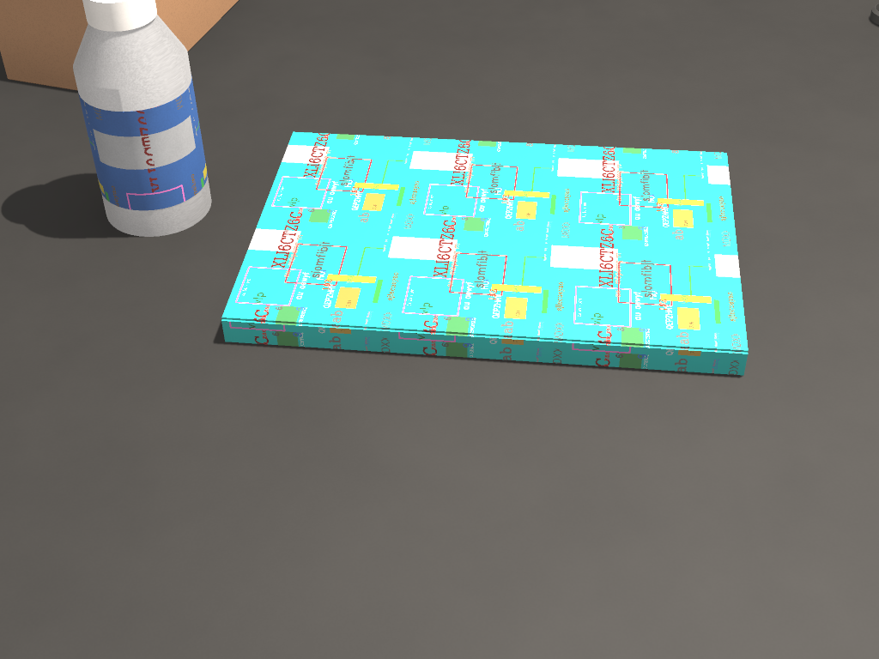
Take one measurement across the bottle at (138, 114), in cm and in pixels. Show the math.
Actual size ~ 4.9 cm
Edges: (85, 124), (195, 105)
Apparent size = sqrt((195 - 85)**2 + (124 - 105)**2) = 112 px
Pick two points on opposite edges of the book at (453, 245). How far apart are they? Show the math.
Actual size ~ 21.5 cm
Edges: (254, 232), (738, 264)
Apparent size = sqrt((738 - 254)**2 + (264 - 232)**2) = 485 px
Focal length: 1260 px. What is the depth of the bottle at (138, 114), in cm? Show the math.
Depth = focal length * actual size / apparent size = 1260 * 4.9 / 112 = 55.1 cm
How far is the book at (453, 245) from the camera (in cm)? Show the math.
Depth = focal length * actual size / apparent size = 1260 * 21.5 / 485 = 55.9 cm
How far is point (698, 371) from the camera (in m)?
0.512
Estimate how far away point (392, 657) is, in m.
0.410
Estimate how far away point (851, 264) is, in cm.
56.5
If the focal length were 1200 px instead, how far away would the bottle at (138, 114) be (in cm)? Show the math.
Depth = focal length * actual size / apparent size = 1200 * 4.9 / 112 = 52.5 cm
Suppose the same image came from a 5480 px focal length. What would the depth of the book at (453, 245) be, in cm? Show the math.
Depth = focal length * actual size / apparent size = 5480 * 21.5 / 485 = 242.9 cm
